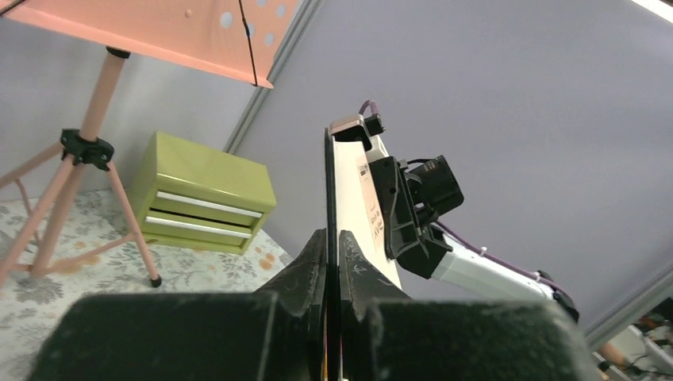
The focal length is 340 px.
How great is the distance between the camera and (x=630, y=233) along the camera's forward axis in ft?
2.327

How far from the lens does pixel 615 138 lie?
0.701 meters

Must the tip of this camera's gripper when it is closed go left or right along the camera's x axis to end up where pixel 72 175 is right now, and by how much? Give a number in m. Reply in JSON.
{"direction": "left", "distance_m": 0.341}

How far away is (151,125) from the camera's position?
77.9cm

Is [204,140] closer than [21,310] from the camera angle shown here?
No

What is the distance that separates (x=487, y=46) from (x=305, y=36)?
47.2 centimetres

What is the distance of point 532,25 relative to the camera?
2.413 feet

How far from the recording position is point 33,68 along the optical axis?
1.714 ft

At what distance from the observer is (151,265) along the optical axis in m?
0.616

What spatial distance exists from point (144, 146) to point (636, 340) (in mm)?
1314

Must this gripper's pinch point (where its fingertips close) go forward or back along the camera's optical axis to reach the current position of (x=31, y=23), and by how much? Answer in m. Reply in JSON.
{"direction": "forward", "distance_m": 0.120}

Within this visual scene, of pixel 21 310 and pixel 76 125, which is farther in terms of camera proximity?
pixel 76 125

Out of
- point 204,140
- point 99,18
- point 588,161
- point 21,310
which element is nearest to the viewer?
point 99,18

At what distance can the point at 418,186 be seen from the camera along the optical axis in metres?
0.463

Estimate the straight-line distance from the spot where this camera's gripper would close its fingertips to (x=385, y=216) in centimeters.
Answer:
19.2

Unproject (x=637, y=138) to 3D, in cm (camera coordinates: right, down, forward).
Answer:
(61.0, -11.3, 68.7)

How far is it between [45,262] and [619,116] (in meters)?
1.075

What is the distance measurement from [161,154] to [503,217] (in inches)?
30.19

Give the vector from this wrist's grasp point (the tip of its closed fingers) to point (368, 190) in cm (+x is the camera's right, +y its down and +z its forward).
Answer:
(3.0, -2.2, 16.1)

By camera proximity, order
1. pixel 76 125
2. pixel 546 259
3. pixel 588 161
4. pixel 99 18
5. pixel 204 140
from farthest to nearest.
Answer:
pixel 204 140, pixel 546 259, pixel 588 161, pixel 76 125, pixel 99 18

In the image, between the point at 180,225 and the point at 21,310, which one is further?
the point at 180,225

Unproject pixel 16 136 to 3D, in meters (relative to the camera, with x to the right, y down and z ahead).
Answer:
(-0.540, -0.097, 0.567)

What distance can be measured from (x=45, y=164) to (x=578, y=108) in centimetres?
107.8

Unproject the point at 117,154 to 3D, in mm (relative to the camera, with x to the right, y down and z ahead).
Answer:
(-491, -89, 753)

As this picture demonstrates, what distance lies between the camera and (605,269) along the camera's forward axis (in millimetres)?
733

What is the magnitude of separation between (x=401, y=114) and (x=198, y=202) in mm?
529

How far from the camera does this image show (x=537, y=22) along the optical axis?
0.731 m
